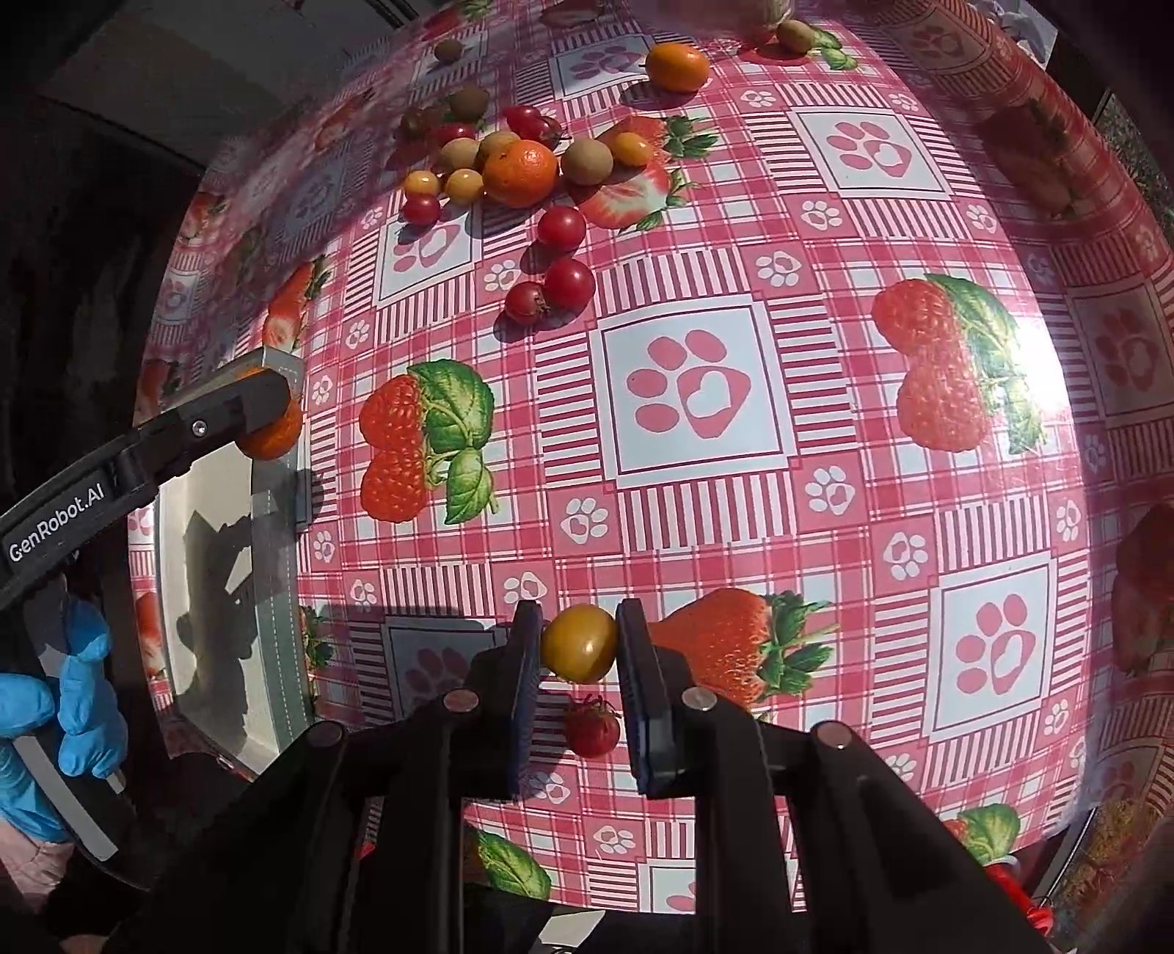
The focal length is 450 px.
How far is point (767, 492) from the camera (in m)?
0.158
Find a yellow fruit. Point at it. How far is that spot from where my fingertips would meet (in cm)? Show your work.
Where the fingertips would meet: at (579, 625), depth ≈ 12.9 cm
Yellow fruit: at (580, 637), depth ≈ 11.0 cm
Forward = object depth - fingertip depth = 11.0 - 12.9 = -1.9 cm
Right of the fingertips ≈ 0.0 cm
Down from the fingertips ≈ -0.2 cm
Straight-line distance = sqrt(forward^2 + right^2 + down^2) = sqrt((-1.9)^2 + 0.0^2 + (-0.2)^2) = 1.9 cm
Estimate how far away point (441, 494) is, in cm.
20.5
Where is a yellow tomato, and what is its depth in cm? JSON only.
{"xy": [422, 183], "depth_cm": 20.7}
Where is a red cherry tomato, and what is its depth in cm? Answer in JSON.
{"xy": [569, 286], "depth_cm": 17.2}
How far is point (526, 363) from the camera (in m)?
0.195
